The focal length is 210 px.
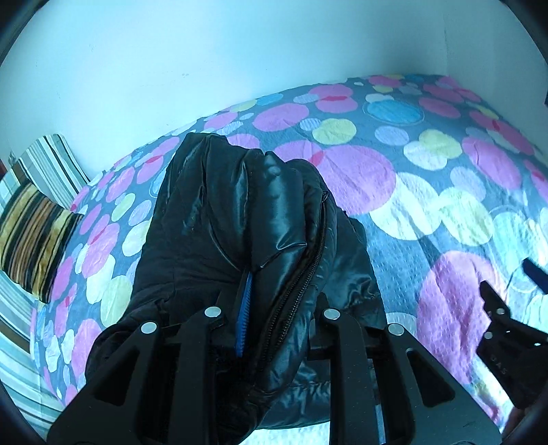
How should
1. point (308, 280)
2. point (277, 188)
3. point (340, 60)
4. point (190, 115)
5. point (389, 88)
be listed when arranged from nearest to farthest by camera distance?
1. point (308, 280)
2. point (277, 188)
3. point (389, 88)
4. point (340, 60)
5. point (190, 115)

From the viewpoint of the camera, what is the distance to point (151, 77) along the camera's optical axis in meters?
0.55

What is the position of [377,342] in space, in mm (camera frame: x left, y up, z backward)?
(-38, -45, -62)

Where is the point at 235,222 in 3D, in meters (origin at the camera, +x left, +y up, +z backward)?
(0.023, -0.001, -0.122)

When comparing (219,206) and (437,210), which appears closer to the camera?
(219,206)

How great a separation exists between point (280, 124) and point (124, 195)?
508mm

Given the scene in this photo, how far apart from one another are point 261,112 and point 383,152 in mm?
383

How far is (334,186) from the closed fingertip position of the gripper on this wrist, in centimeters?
22.6

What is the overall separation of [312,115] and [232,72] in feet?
1.23

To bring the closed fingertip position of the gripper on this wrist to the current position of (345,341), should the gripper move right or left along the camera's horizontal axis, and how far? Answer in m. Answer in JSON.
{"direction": "right", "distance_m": 0.024}

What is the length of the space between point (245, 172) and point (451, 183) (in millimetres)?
321

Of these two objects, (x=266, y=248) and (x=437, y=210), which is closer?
(x=266, y=248)

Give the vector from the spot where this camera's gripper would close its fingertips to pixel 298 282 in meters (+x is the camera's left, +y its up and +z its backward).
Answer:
(-0.011, 0.006, 0.034)

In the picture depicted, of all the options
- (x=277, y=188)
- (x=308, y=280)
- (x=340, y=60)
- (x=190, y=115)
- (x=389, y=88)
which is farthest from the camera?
(x=190, y=115)

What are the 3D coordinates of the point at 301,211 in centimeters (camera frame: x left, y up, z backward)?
(-1.5, 0.5, -11.8)

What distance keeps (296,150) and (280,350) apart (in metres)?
0.38

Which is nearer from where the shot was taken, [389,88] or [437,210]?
[437,210]

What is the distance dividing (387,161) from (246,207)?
300mm

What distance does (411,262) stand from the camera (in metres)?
0.20

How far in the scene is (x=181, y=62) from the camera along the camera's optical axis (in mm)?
537

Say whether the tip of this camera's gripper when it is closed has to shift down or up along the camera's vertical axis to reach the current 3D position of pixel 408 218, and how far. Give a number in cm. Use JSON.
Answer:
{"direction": "up", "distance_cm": 3.8}

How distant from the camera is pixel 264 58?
0.57 metres

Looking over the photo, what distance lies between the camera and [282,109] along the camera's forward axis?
537 millimetres

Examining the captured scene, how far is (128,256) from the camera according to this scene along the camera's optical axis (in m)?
0.35

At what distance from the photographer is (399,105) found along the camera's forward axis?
0.43 meters

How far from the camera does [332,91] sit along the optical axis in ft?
1.80

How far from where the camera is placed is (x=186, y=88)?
617 millimetres
